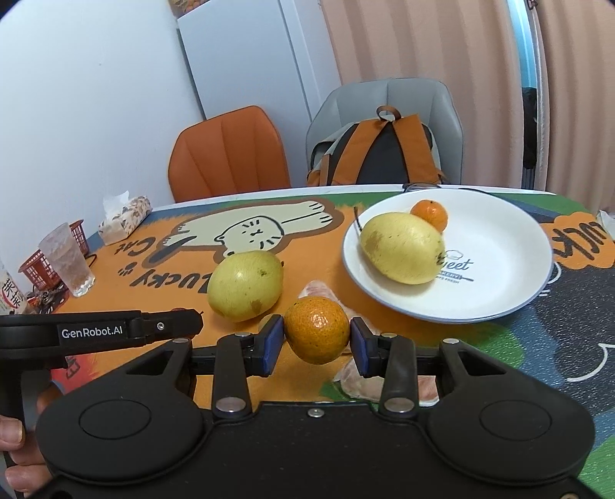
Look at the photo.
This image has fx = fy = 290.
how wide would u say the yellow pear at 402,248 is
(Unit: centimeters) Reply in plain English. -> The true width of the yellow pear at 402,248 is 7.9 centimeters.
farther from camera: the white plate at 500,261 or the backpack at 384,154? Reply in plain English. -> In this photo, of the white plate at 500,261 and the backpack at 384,154, the more distant one is the backpack.
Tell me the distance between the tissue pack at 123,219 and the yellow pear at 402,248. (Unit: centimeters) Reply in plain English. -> Measured in 3D, the distance from the tissue pack at 123,219 to the yellow pear at 402,248 is 60.7 centimeters.
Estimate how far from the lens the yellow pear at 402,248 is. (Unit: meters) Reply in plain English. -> Looking through the camera, the yellow pear at 402,248 is about 0.223 meters away.
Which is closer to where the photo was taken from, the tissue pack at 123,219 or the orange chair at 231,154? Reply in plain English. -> Of the tissue pack at 123,219 and the orange chair at 231,154, the camera is closer to the tissue pack.
